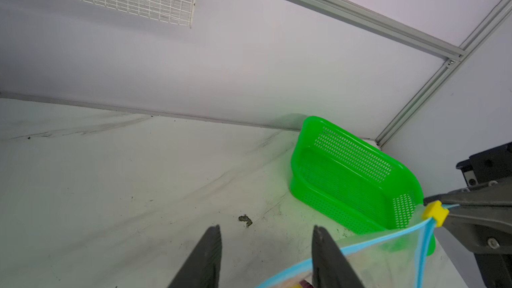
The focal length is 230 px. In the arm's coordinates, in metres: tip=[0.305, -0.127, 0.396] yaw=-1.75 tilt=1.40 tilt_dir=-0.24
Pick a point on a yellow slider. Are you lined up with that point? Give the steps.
Yellow slider: pixel (434, 213)
Where the gripper would land if lowered straight down: below the picture
Offset right in the picture ≈ 0.114 m
Offset up in the picture ≈ 0.034 m
Picture right, in the arm's axes = (cos(yaw), sin(yaw)) = (cos(-1.75), sin(-1.75)) = (-0.178, -0.984)
Picture up, in the arm's axes = (-sin(yaw), cos(yaw)) = (0.984, -0.178)
Move = offset right * picture right + offset up * picture up = 0.114 * (-0.178, -0.984) + 0.034 * (0.984, -0.178) = (0.013, -0.118) m
Goal = tip + move = (0.305, -0.127) + (0.013, -0.118) = (0.318, -0.245) m
Distance to move = sqrt(0.013^2 + (-0.118)^2) = 0.119 m
Lined up (within 0.02 m)? 0.119 >= 0.02, so no
